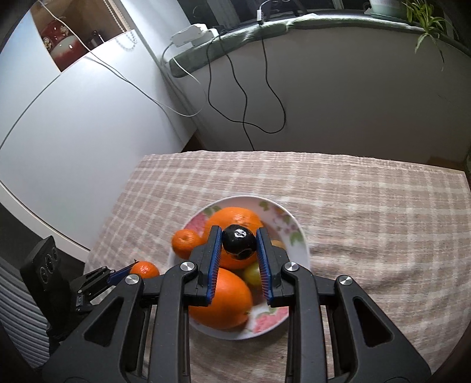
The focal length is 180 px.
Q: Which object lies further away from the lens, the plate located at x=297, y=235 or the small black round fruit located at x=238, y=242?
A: The plate
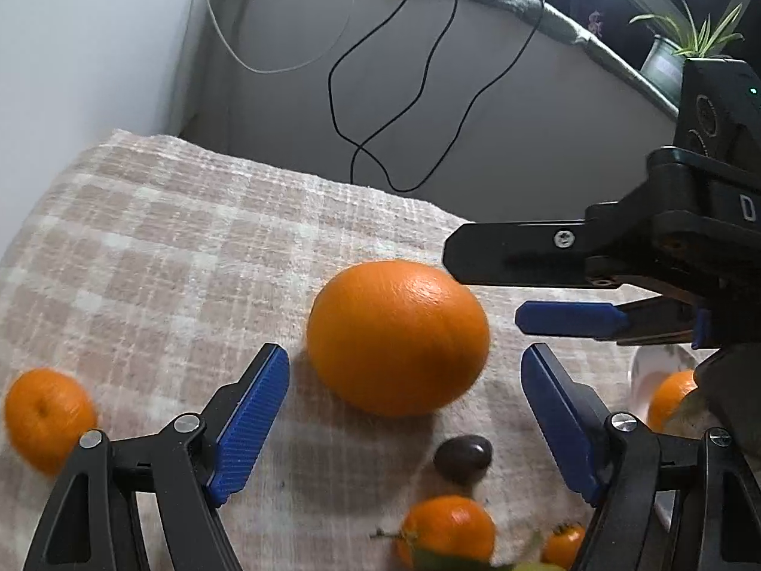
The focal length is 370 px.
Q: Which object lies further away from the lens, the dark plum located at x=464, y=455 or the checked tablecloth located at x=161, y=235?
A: The checked tablecloth
